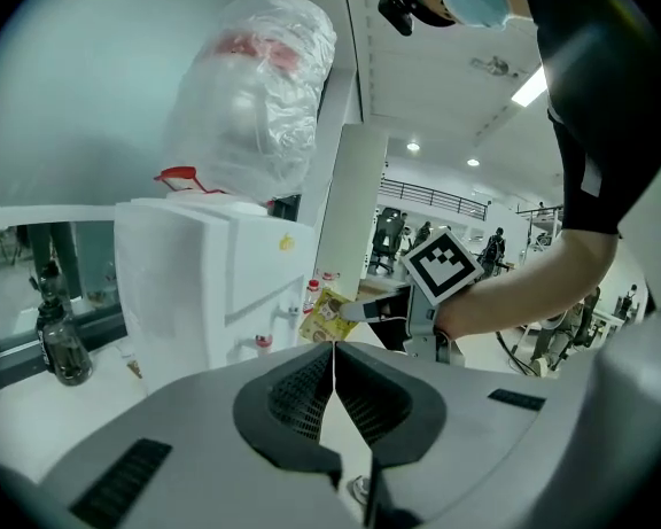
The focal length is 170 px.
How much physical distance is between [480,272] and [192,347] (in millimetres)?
309

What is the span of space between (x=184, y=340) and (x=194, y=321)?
40mm

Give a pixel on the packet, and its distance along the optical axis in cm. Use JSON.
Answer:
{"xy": [326, 316], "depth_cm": 27.6}

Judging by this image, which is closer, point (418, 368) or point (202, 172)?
point (418, 368)

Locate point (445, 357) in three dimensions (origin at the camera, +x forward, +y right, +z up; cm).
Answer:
(17.3, 13.8, -11.3)

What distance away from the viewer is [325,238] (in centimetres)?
154.3

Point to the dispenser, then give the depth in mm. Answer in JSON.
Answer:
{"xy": [195, 288], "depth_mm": 129}

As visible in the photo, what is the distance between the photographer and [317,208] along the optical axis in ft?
4.962

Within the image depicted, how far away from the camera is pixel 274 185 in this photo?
0.882 feet

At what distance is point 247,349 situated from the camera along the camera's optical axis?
250 mm

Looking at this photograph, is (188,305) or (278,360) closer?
(278,360)

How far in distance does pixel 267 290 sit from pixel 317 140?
1.698m

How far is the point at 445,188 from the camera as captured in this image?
196.60 inches

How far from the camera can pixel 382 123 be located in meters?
2.401

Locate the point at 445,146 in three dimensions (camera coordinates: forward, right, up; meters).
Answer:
(2.352, 2.034, 2.067)

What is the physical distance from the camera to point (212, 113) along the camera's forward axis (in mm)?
153

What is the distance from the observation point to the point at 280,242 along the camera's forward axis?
0.803ft

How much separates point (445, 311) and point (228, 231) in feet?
0.788

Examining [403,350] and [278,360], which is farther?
[403,350]
